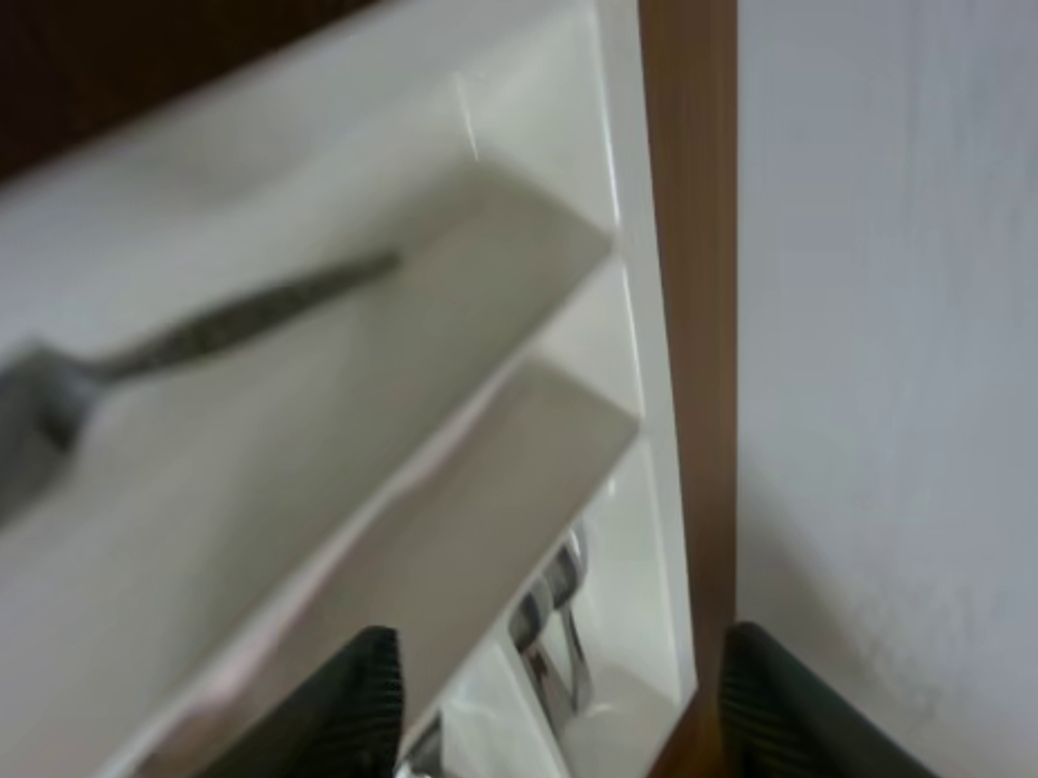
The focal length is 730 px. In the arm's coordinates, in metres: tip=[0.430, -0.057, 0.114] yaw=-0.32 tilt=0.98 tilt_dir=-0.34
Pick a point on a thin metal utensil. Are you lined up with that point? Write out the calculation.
Thin metal utensil: pixel (14, 424)
Where the gripper would land if it went straight down: (98, 416)
Offset right in the picture ~ -0.015 m
Offset up in the picture ~ 0.004 m
Picture right, in the arm's axes = (cos(yaw), sin(yaw)) = (cos(-0.32), sin(-0.32)) = (0.949, -0.315)
Picture up, in the arm's axes = (-sin(yaw), cos(yaw)) = (0.315, 0.949)
Move = offset right * picture right + offset up * picture up = -0.015 * (0.949, -0.315) + 0.004 * (0.315, 0.949) = (-0.013, 0.009) m
New position = tip + move = (0.430, -0.057) + (-0.013, 0.009) = (0.417, -0.048) m
Length of the move = sqrt((-0.013)**2 + 0.009**2) = 0.016 m
Lined up (within 0.02 m)? 0.016 < 0.02, so yes
